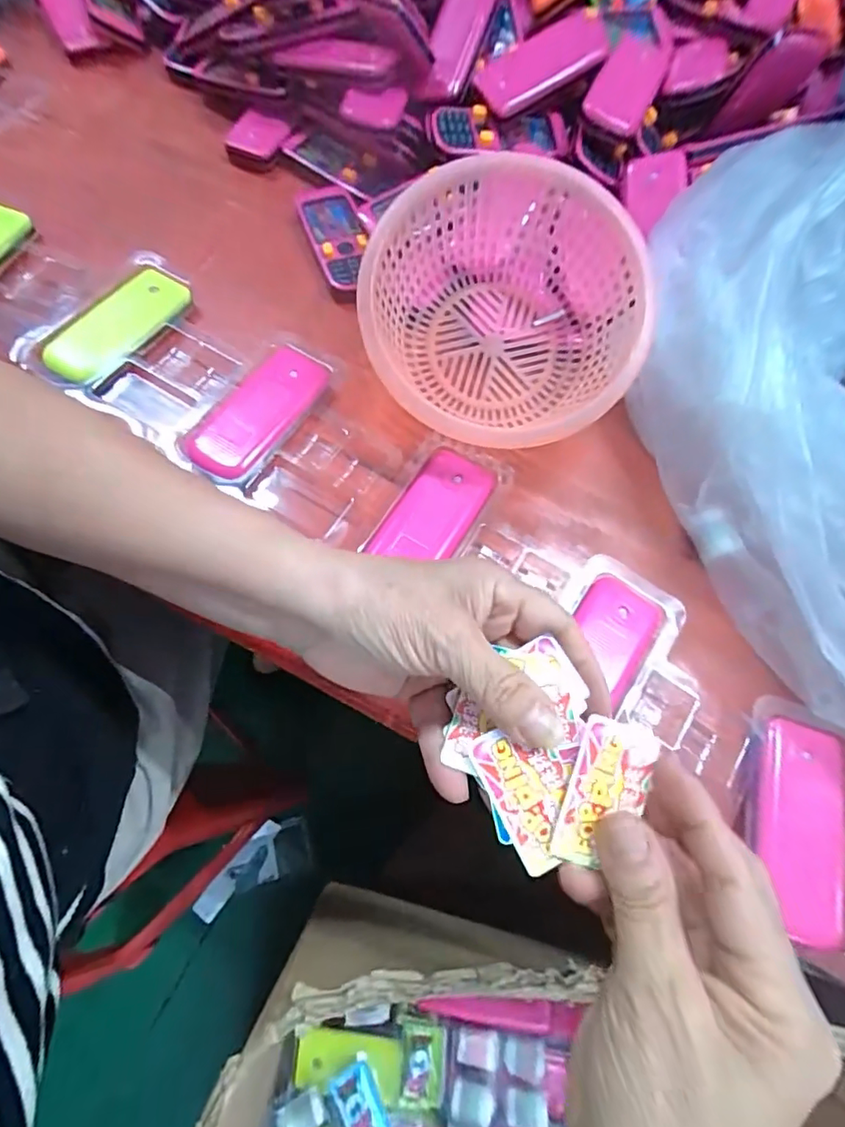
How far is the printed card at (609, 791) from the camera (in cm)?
19.7
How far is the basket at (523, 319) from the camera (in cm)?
34.0
